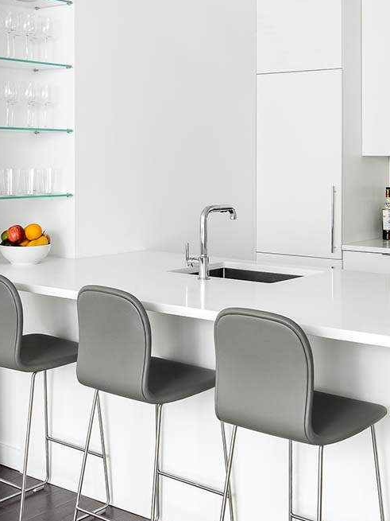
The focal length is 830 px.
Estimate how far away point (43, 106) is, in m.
4.19
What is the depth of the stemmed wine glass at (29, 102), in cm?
412.1
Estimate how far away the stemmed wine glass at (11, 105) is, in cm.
403.9
